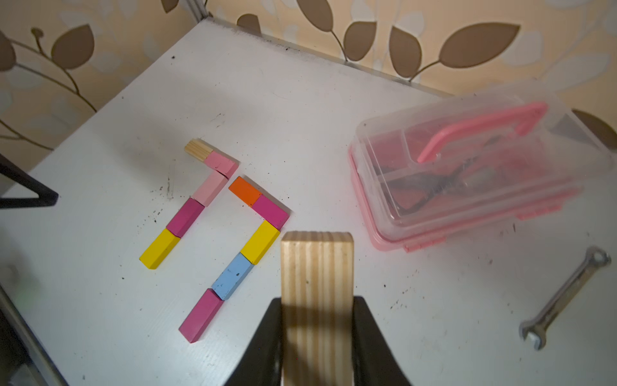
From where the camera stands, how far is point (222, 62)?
0.562 m

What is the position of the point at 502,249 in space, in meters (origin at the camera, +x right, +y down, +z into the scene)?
(0.279, 0.084, 0.320)

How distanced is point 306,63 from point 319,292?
556 millimetres

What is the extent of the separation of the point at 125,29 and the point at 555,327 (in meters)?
1.022

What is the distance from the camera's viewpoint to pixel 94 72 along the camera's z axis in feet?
1.814

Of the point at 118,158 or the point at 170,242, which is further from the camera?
the point at 118,158

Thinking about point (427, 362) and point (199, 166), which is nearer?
point (427, 362)

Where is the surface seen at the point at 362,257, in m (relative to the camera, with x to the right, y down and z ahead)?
(0.075, 0.097, 0.332)

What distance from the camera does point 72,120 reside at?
1.824 feet

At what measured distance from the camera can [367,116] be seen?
444 mm

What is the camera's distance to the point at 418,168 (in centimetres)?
25.2

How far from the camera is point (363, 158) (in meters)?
0.273

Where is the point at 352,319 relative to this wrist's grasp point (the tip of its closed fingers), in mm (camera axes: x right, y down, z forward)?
(15, -2, -8)

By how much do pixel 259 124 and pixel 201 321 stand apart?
1.126 ft

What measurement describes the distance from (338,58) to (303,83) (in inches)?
4.20

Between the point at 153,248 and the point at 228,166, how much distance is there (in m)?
0.175

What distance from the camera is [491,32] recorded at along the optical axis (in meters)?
0.354

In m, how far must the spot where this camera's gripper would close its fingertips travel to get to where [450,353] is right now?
0.290

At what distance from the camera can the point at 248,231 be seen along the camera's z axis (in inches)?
14.39

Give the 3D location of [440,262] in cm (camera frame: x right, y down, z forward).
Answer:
(18.7, 10.1, 32.0)

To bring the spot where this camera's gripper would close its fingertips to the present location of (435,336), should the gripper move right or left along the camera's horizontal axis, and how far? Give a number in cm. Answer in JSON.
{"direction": "right", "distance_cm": 16.0}

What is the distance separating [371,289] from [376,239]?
0.222 feet

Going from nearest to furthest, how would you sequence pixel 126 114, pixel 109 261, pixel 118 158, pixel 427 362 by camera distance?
pixel 427 362 < pixel 109 261 < pixel 118 158 < pixel 126 114

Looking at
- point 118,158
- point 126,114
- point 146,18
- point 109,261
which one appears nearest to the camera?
point 109,261

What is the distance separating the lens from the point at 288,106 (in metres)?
0.476

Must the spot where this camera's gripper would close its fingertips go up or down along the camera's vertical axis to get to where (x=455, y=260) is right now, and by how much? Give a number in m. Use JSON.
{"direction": "down", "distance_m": 0.047}

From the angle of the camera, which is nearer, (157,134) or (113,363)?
(113,363)
